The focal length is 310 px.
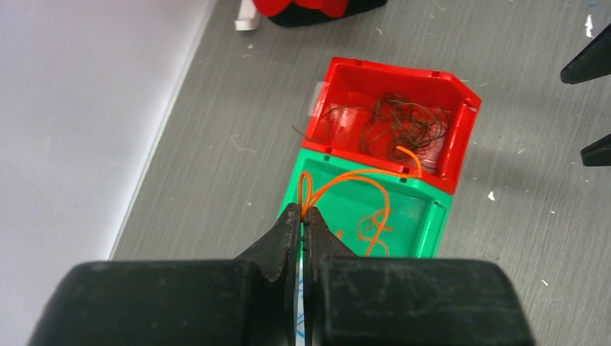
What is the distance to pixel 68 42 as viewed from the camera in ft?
1.302

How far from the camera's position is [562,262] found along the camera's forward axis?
13.28 inches

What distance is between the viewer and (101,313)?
31 millimetres

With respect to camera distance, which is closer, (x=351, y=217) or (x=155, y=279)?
(x=155, y=279)

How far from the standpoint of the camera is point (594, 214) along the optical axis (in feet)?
1.103

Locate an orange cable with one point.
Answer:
(372, 171)

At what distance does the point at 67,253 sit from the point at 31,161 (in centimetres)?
15.8

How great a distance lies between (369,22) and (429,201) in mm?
279

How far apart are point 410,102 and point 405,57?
7.9cm

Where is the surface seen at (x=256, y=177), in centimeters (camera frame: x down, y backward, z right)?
(0.4, -47.1, -7.4)

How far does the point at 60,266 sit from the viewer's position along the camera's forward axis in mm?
472

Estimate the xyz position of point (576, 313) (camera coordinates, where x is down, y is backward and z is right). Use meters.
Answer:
(0.146, -0.326, 0.287)

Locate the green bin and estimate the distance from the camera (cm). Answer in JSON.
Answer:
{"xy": [432, 220], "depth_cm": 34.5}

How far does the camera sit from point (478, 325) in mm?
31

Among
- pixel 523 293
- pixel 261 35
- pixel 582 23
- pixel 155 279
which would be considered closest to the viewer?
pixel 155 279

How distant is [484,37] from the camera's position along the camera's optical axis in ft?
1.327

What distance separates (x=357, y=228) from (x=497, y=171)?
0.183 meters

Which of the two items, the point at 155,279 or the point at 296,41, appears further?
the point at 296,41

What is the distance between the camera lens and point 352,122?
1.425ft
